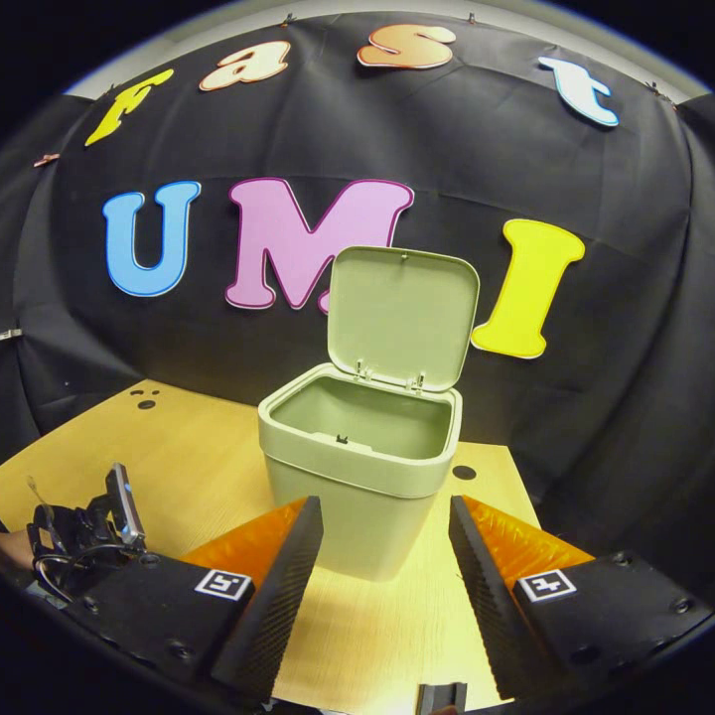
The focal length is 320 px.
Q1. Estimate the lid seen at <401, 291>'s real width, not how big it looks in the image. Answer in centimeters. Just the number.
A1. 19.4

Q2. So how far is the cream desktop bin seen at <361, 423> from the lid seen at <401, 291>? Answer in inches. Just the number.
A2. 9.6

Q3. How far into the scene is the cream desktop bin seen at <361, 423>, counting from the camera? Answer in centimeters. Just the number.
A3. 50.1

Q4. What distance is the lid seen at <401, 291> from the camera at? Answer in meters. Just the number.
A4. 0.393

